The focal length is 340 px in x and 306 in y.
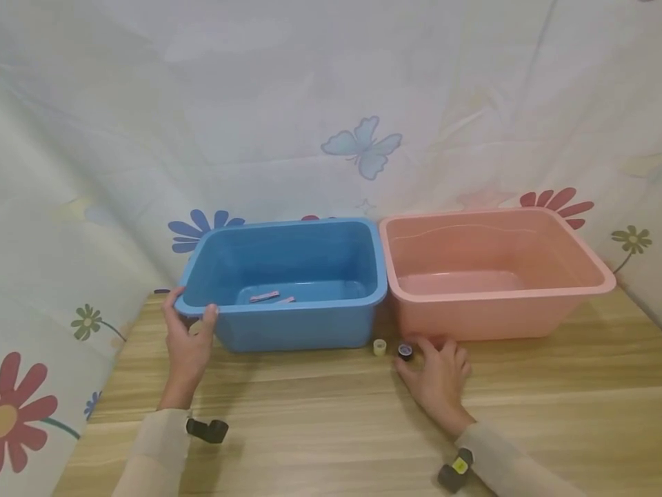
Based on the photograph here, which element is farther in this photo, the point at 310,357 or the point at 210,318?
the point at 310,357

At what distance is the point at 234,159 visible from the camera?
0.54 meters

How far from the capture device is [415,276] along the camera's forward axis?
0.75 m

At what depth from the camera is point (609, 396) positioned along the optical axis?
1.685 ft

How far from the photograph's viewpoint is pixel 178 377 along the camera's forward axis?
0.46 meters

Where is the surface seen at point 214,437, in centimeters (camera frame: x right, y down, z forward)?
(-15.6, 28.0, 44.7)

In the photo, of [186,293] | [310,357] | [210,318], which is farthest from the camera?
[310,357]

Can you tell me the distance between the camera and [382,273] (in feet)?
1.74

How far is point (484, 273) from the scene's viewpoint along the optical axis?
718 mm

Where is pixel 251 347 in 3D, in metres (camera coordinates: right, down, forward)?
(-0.145, 0.200, 0.613)

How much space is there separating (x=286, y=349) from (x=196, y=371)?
190mm

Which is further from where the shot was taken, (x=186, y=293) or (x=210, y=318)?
(x=186, y=293)

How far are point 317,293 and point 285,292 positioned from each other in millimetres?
73

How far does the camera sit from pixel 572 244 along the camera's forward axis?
568 mm

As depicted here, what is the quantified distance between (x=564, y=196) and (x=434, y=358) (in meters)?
0.40

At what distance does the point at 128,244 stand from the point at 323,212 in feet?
1.25

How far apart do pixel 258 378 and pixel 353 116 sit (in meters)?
0.51

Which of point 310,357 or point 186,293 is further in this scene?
point 310,357

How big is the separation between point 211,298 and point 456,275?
0.51 meters

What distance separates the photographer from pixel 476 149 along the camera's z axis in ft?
1.81

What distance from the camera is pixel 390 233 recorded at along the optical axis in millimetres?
680

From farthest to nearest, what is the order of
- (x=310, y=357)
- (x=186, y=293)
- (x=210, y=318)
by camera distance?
(x=310, y=357)
(x=186, y=293)
(x=210, y=318)

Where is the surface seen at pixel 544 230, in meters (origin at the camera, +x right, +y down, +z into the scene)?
(0.392, -0.036, 0.630)
